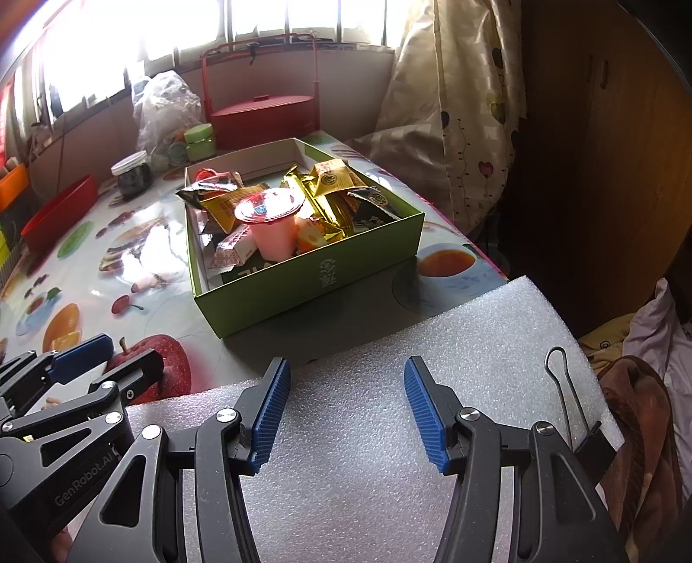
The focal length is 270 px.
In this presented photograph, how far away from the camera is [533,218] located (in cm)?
61.0

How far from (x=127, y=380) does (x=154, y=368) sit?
25mm

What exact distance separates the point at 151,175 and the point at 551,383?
561mm

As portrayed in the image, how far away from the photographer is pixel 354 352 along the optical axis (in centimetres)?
13.5

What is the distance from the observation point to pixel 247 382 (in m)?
0.127

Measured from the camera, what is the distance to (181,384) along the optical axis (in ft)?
0.407

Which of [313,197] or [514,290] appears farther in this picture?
[313,197]

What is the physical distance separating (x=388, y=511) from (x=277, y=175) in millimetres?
330

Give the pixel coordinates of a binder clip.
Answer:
(575, 416)

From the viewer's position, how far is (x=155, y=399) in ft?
0.381

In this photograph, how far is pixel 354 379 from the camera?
12.4 cm

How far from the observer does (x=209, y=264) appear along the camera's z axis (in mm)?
179

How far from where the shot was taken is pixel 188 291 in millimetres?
170

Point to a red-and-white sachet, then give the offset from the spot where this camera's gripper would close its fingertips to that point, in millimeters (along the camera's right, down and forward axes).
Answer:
[234,251], offset (-75, -65, 36)

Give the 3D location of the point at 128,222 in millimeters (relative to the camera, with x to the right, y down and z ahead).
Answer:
(-282, -93, 250)

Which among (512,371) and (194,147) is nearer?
(512,371)

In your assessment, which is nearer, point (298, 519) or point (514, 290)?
point (298, 519)

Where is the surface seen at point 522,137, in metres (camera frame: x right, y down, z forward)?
(0.436, -0.385, 0.462)

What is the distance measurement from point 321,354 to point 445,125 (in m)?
0.581
